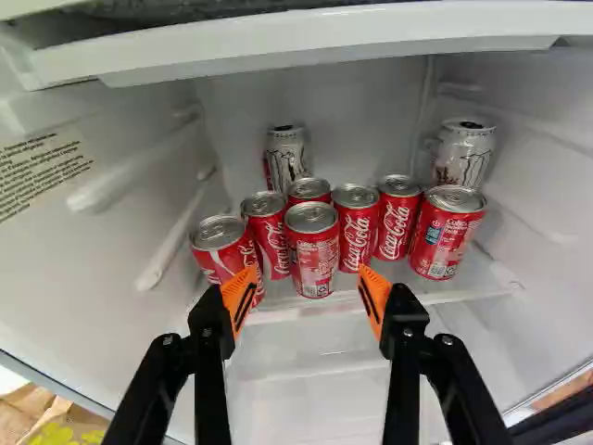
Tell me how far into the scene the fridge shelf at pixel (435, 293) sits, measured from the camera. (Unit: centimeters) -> 25.5cm
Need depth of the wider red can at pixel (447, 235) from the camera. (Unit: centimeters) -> 22.6cm
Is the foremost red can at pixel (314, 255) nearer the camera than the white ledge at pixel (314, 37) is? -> no
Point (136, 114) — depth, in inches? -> 8.1in
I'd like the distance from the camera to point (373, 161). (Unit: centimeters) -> 43.4cm
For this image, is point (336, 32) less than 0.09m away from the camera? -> no
